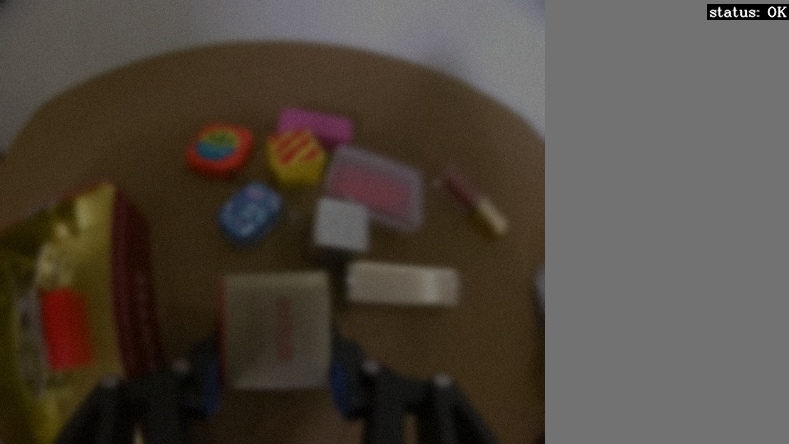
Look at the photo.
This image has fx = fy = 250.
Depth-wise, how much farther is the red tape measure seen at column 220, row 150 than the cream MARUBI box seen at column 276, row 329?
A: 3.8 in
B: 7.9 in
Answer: A
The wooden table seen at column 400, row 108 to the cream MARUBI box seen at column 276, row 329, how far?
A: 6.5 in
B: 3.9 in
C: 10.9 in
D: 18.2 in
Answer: C
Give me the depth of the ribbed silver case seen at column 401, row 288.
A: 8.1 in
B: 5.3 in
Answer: B
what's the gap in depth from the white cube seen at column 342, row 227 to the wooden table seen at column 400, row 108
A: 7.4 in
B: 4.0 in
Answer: B
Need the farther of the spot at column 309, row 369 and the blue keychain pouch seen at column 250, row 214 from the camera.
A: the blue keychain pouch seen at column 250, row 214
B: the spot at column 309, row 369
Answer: A
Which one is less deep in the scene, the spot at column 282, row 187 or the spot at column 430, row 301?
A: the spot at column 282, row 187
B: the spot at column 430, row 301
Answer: B
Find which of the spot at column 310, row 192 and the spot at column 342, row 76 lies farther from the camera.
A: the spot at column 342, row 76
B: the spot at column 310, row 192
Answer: A
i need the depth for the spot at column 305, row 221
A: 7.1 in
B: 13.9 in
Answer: A
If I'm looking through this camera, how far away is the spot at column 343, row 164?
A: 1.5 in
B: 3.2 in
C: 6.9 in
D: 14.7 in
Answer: C
